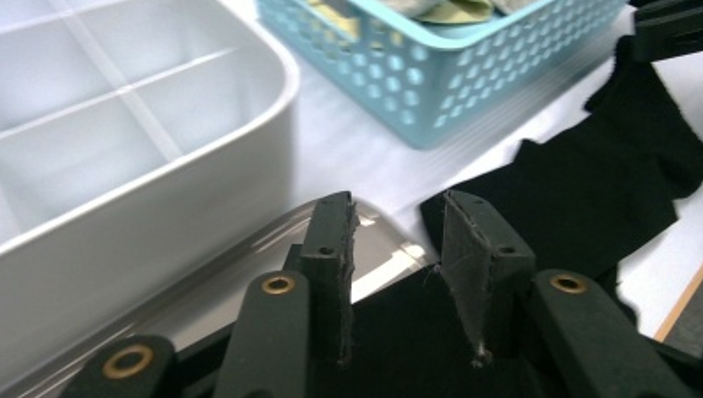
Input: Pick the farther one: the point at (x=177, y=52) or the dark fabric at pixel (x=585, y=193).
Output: the point at (x=177, y=52)
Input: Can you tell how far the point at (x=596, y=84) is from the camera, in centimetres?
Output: about 29.8 cm
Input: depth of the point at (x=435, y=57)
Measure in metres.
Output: about 0.187 m
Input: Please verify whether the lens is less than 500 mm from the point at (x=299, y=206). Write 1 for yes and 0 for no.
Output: 1
